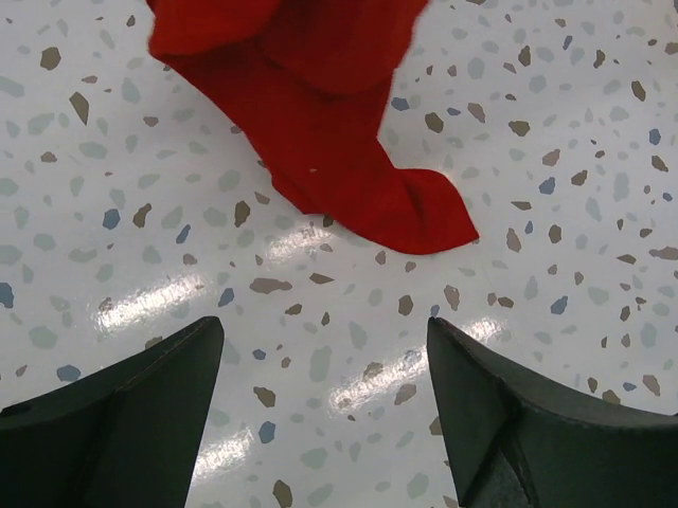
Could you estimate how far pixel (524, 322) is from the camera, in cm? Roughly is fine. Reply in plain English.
Pixel (524, 322) lies at roughly 34 centimeters from the camera.
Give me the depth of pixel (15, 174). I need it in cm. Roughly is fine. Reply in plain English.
The distance from the camera to pixel (15, 174) is 30 centimeters.
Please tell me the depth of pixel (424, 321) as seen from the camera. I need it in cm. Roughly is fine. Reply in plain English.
Measured from the camera, pixel (424, 321) is 33 centimeters away.
